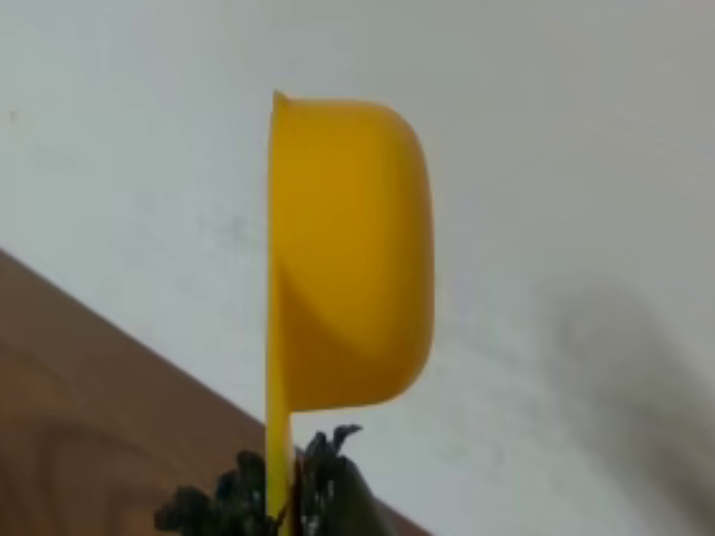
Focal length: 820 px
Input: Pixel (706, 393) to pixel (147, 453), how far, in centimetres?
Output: 34.6
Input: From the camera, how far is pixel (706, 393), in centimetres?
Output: 29.9
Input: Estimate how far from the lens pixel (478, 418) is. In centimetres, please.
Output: 38.7
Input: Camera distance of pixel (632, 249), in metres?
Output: 0.294
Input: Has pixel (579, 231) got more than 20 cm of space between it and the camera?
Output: Yes.
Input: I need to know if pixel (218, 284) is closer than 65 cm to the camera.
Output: Yes.
